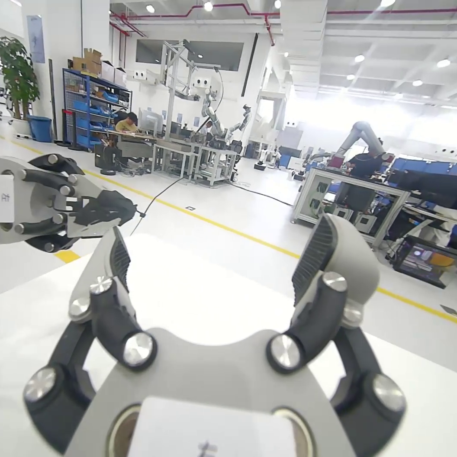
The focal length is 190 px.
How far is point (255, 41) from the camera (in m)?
5.557
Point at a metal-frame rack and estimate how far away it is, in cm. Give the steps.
Position in the image: (91, 99)
Edge pixels: (78, 144), (100, 78)
Size in the image = sqrt((100 - 78)**2 + (144 - 78)**2) = 70 px
Actual size ~ 155.0 cm
Distance = focal length * actual size / size in the image = 190 * 155.0 / 70 = 420.7 cm
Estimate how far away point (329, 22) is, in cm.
427.3
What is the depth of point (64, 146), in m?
4.494
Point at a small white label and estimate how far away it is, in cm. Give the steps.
Position in the image: (1, 185)
Edge pixels: (1, 175), (2, 222)
Size in the image = sqrt((2 - 1)**2 + (222 - 175)**2) = 47 px
Actual size ~ 3.9 cm
Distance = focal length * actual size / size in the image = 190 * 3.9 / 47 = 15.8 cm
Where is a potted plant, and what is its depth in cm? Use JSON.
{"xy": [20, 80], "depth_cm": 396.3}
